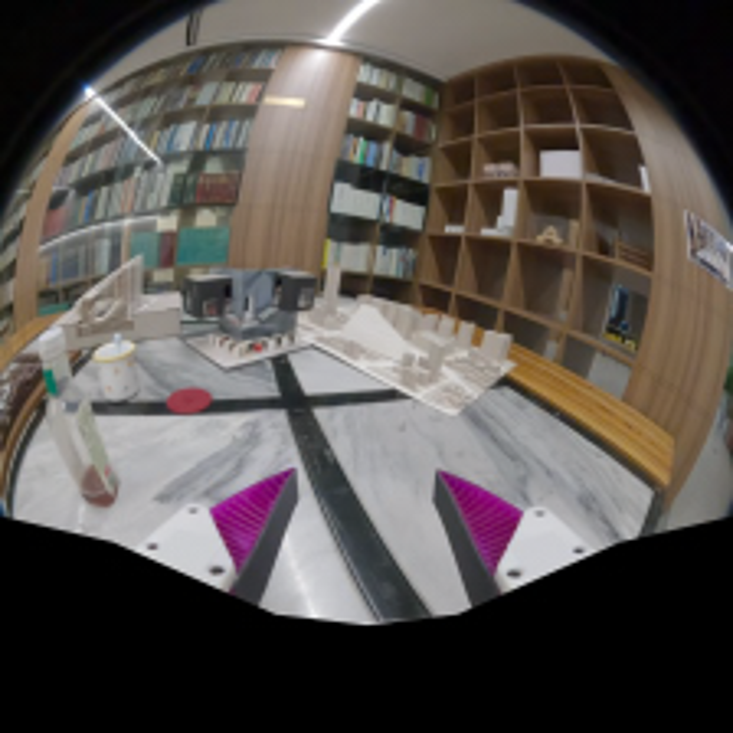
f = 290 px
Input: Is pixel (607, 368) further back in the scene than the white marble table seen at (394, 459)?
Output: Yes
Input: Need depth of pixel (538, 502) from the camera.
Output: I'd say 32.5 centimeters.
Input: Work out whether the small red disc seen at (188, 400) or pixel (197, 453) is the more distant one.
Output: The small red disc seen at (188, 400) sits farther back.
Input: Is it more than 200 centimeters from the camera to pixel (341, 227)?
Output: Yes
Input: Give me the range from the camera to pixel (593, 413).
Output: Somewhere near 83.2 centimeters.
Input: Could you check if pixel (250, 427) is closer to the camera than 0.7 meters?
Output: Yes
